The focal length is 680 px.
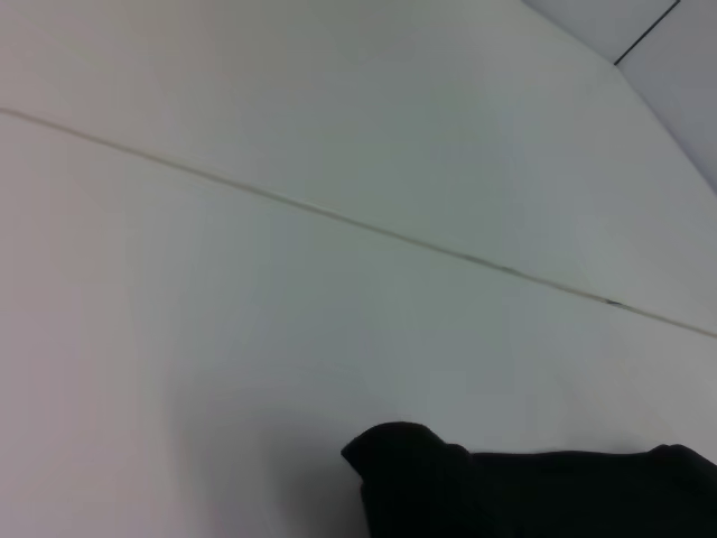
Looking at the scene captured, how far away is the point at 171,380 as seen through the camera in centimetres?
21.6

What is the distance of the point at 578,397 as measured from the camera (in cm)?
35.6

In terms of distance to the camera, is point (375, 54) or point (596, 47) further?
point (596, 47)

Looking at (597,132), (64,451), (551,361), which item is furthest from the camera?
(597,132)

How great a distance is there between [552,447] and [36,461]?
22.3 cm

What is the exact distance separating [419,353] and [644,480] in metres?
0.128

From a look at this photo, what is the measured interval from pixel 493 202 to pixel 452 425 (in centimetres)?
20.8

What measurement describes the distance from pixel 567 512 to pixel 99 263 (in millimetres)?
206

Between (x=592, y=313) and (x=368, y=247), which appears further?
(x=592, y=313)

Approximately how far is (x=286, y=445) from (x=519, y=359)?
16.1 cm

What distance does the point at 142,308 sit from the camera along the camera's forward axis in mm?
226

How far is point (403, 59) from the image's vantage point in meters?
0.520

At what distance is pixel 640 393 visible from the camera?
15.66 inches

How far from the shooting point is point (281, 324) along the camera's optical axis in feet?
0.854

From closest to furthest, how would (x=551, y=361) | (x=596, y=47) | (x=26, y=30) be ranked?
(x=26, y=30) < (x=551, y=361) < (x=596, y=47)

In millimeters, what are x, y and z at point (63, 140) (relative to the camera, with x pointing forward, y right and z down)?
(255, -106, -49)

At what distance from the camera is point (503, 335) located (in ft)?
1.152

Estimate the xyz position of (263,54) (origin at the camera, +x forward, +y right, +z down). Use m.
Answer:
(0.394, -0.050, -0.125)

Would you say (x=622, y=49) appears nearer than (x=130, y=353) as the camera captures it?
No

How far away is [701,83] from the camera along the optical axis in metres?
0.921

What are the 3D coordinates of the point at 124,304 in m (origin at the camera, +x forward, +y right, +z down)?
(0.223, -0.074, 0.010)

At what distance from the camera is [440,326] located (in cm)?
32.2

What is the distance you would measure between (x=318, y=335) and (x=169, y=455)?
0.085m
